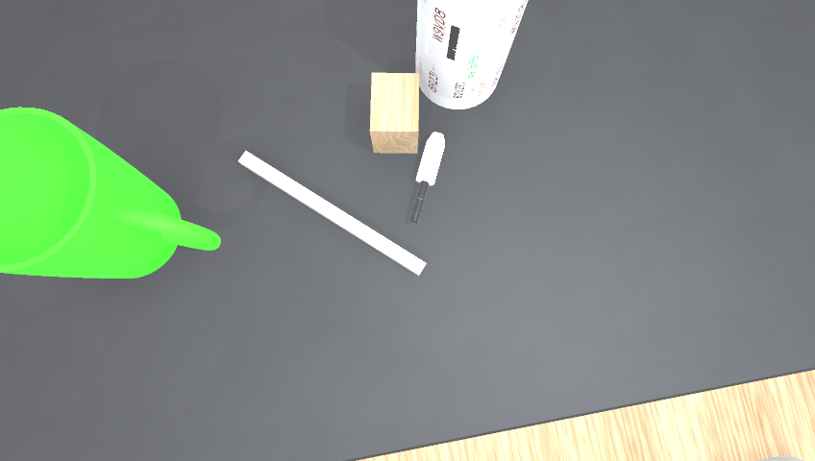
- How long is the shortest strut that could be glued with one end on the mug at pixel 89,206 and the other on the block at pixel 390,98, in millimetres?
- 111 mm
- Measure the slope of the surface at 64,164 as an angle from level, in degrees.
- 86 degrees
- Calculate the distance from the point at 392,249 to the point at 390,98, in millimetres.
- 98 mm
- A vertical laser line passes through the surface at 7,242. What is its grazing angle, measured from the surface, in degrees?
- 3 degrees
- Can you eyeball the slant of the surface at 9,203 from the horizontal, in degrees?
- 86 degrees
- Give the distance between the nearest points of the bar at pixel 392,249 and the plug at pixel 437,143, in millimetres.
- 18 mm
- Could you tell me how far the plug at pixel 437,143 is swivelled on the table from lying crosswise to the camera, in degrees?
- 74 degrees
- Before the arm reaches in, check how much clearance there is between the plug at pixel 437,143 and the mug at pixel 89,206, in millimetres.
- 120 mm
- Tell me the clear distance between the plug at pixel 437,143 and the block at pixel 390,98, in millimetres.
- 4 mm
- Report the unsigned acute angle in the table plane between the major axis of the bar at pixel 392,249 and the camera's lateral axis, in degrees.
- 32 degrees
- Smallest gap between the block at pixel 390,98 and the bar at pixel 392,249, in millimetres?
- 48 mm
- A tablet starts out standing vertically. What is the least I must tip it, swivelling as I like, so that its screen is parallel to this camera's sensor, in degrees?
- 79 degrees
